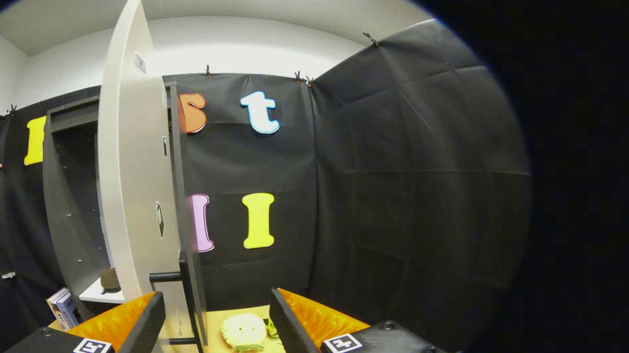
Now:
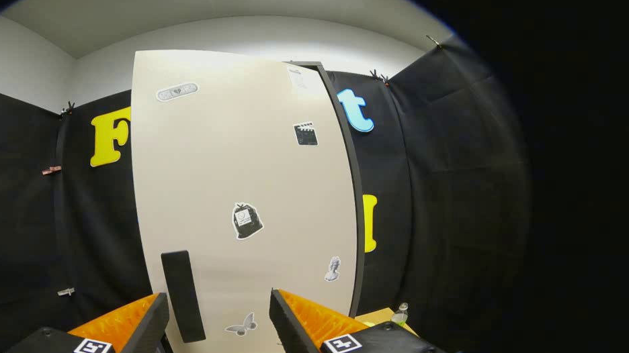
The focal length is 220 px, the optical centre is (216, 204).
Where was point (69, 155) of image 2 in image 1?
[9, 154]
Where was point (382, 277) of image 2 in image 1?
[287, 273]
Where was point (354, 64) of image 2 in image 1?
[281, 66]
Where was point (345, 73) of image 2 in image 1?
[264, 75]
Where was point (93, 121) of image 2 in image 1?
[29, 124]
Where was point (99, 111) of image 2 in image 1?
[34, 114]
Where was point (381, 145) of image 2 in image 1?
[287, 146]
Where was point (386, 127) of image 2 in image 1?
[296, 129]
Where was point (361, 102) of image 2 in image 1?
[270, 104]
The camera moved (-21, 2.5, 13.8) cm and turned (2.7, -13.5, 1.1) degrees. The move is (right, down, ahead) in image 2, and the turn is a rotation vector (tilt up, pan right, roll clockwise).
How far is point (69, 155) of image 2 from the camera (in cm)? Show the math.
Same point in image 1: (9, 154)
Lens distortion: too large to triangulate
Depth ≈ 91.8 cm
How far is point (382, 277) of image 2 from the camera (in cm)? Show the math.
Same point in image 1: (287, 273)
Lens distortion: too large to triangulate
Depth ≈ 81.3 cm
